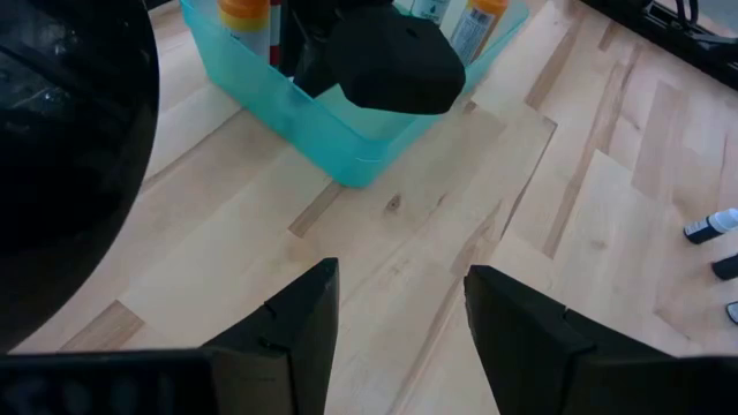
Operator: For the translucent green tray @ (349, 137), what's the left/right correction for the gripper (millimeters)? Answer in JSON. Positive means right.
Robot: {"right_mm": -24}
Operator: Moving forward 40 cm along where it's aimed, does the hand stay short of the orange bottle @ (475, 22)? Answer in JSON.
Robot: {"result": false}
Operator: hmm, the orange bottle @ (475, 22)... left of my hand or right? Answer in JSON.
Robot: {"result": "right"}
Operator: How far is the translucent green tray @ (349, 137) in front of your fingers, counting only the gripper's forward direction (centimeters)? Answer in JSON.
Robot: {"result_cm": 13.7}
